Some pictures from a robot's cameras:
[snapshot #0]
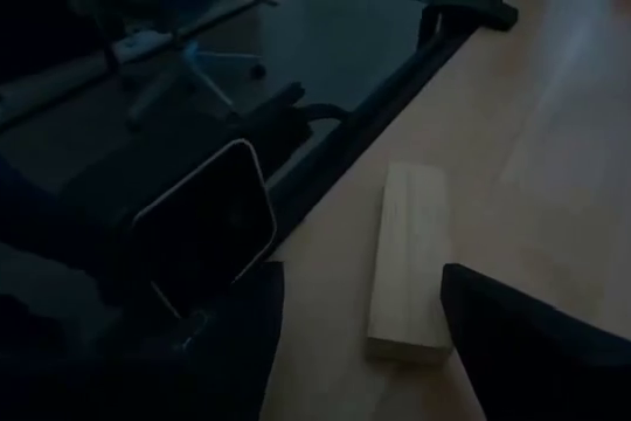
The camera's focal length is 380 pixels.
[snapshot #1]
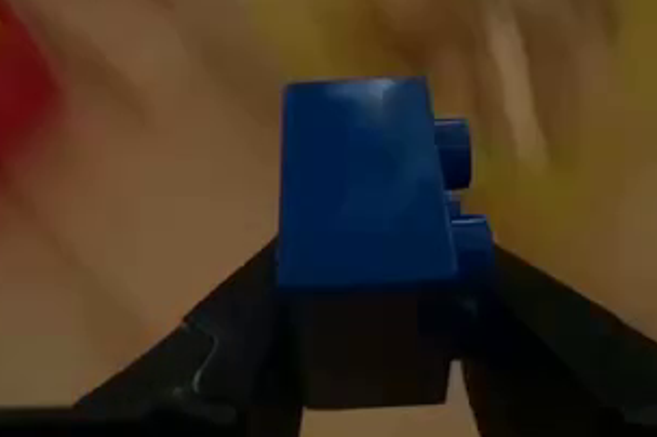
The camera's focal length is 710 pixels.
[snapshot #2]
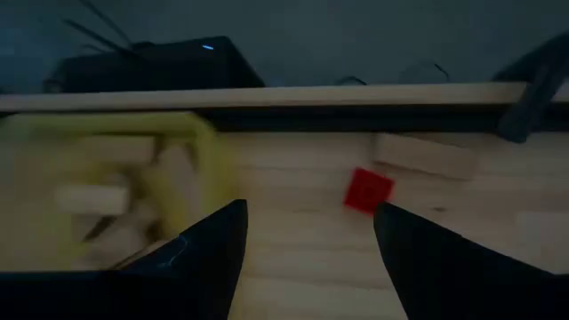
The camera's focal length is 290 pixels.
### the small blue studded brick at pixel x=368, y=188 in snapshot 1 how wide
It's about 1.0 inches across.

